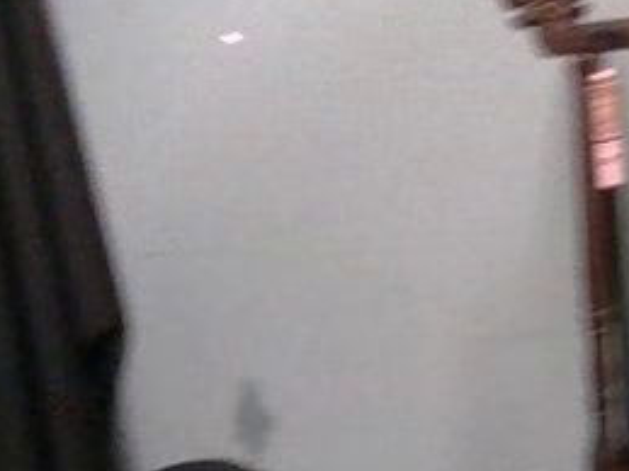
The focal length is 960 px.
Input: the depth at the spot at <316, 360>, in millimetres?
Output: About 757 mm
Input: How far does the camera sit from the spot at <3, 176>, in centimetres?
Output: About 96.6 cm
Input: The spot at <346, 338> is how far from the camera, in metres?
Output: About 0.719 m
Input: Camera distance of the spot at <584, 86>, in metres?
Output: About 0.404 m
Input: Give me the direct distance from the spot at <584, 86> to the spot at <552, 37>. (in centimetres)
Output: About 3.4 cm
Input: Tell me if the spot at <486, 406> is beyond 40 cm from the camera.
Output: Yes
